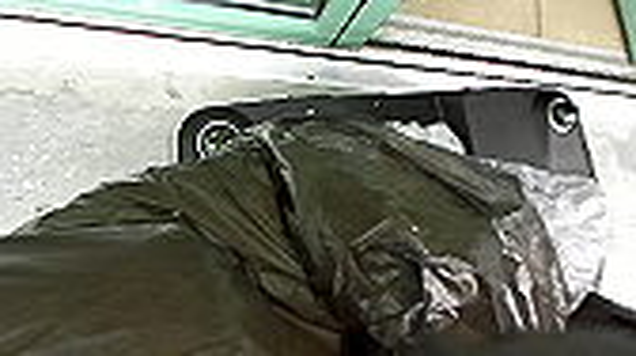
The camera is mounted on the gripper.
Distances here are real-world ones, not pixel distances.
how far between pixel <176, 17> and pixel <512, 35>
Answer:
0.814 m
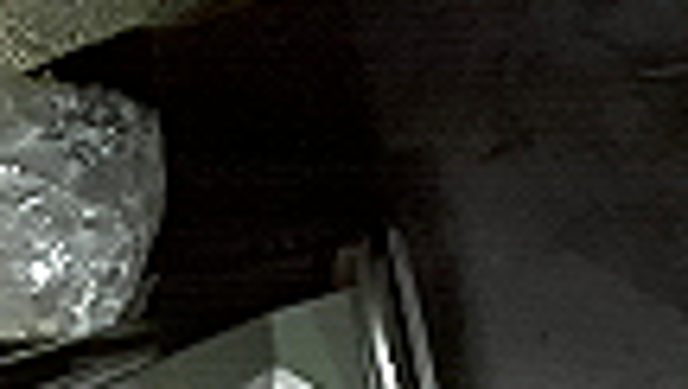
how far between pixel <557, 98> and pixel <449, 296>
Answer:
0.150 m
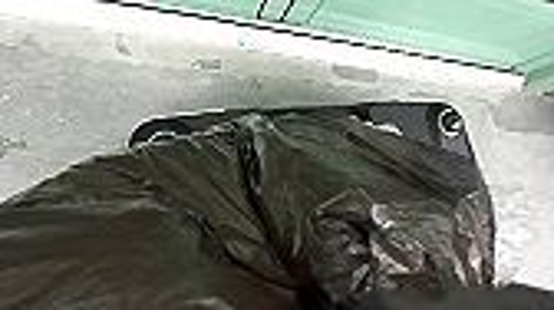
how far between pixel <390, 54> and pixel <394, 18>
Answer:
0.139 m
